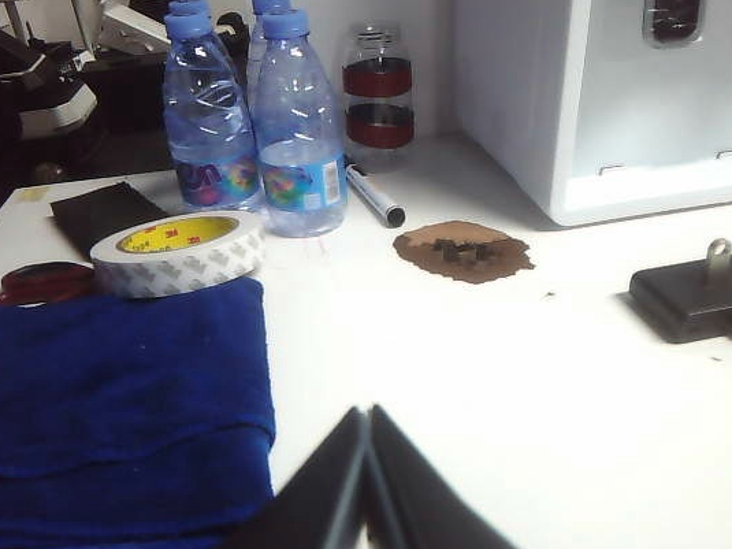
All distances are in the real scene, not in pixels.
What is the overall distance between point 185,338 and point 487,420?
0.589ft

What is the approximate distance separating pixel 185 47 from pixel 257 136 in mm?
81

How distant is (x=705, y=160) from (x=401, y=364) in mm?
335

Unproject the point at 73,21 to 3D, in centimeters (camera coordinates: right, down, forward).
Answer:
(-162.6, -140.7, 345.8)

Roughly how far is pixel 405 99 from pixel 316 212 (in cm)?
16.3

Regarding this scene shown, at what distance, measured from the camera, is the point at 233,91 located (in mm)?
479

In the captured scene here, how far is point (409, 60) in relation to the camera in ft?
1.907

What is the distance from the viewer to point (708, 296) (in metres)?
0.354

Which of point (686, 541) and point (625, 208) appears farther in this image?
point (625, 208)

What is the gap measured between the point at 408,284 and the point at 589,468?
18.0cm

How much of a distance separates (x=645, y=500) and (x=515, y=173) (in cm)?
31.4

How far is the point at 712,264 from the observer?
1.188 ft

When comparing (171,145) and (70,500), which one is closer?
(70,500)

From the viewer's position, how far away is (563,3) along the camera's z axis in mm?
405

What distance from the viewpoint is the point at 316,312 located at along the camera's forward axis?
1.347 ft

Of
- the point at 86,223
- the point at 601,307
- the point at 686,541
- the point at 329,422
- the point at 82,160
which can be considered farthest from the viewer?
the point at 82,160

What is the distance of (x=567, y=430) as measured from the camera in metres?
0.308

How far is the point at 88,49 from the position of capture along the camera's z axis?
353.1 cm

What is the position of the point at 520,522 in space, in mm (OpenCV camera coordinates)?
(67, 107, 270)

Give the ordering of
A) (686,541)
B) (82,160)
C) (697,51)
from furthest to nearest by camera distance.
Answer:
(82,160) → (697,51) → (686,541)

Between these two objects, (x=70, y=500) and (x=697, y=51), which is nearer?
(x=70, y=500)

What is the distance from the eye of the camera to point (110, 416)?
31.8 centimetres

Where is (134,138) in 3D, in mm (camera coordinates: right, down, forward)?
(-1104, -647, 2969)
